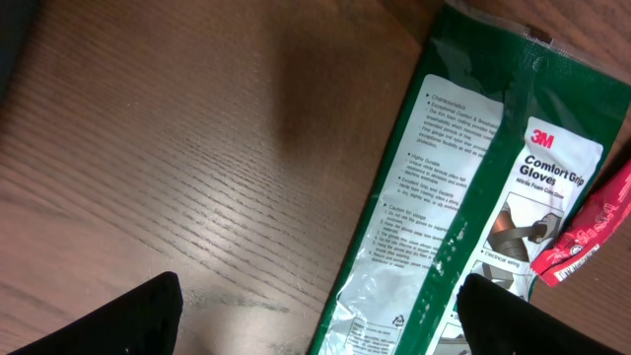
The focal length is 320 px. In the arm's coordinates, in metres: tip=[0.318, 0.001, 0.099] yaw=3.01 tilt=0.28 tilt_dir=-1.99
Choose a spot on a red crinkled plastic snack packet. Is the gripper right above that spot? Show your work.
Red crinkled plastic snack packet: pixel (601, 216)
Going straight down, the gripper lands at: (302, 199)
Error right in the picture ≈ 0.190 m
Error up in the picture ≈ -0.010 m
Picture right, in the arm's axes = (cos(yaw), sin(yaw)) = (cos(3.01), sin(3.01)) = (-0.991, 0.131)
Picture up, in the arm's axes = (-sin(yaw), cos(yaw)) = (-0.131, -0.991)
Move = error right * picture right + error up * picture up = 0.190 * (-0.991, 0.131) + (-0.010) * (-0.131, -0.991) = (-0.187, 0.035) m
Target = tip + move = (0.318, 0.001) + (-0.187, 0.035) = (0.131, 0.036) m
Distance to move = sqrt((-0.187)^2 + 0.035^2) = 0.190 m
Lined up (within 0.02 m)? 0.190 >= 0.02, so no
